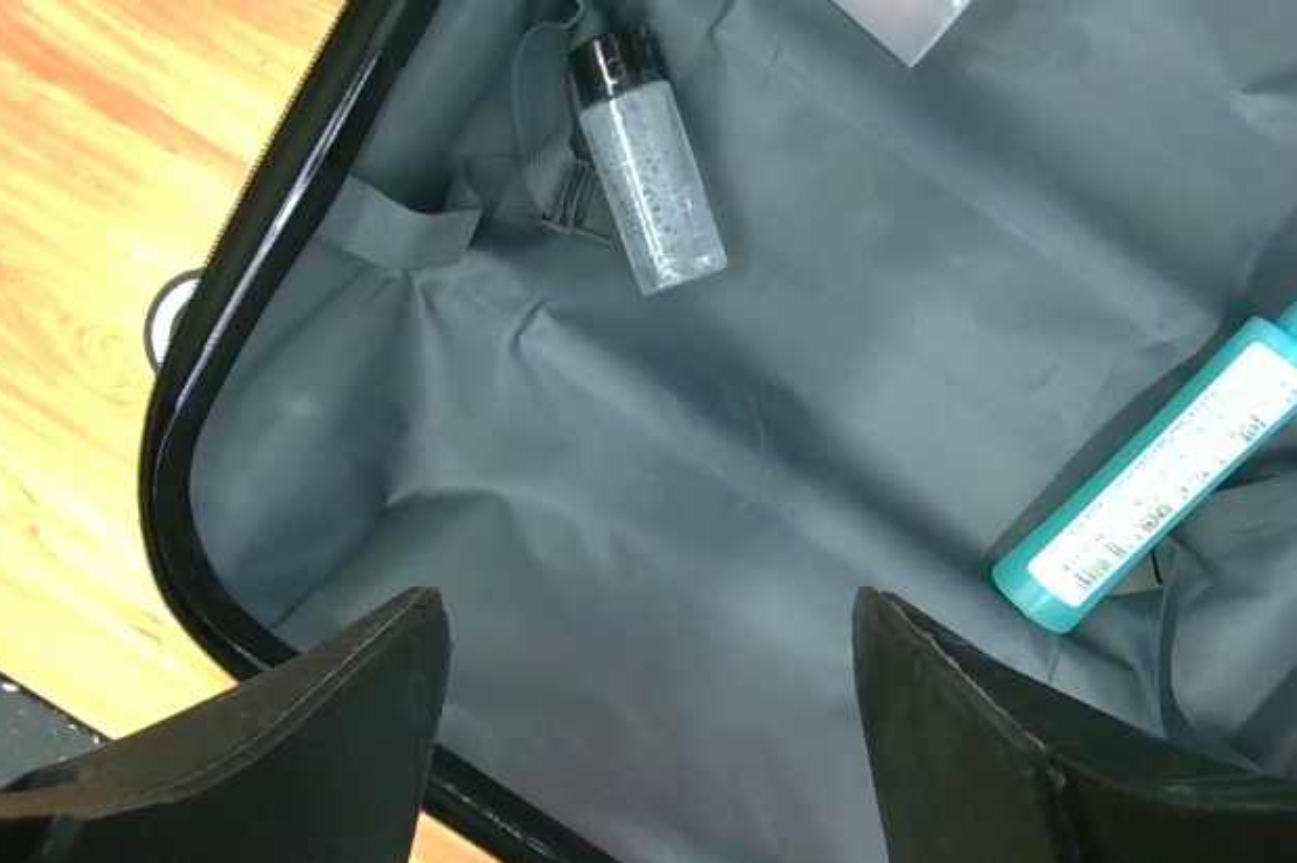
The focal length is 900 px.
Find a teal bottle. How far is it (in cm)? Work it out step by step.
Position in the image: (1197, 440)
Edge pixels: (1185, 385), (1252, 456)
Size in pixels = √((1252 − 1185)² + (456 − 385)²) = 98 px
True size ≈ 3.4 cm
Depth = focal length × true size / size in pixels = 900 × 3.4 / 98 = 31.2 cm
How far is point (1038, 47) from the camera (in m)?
0.335
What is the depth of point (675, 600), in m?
0.372
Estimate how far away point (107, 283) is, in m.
0.391
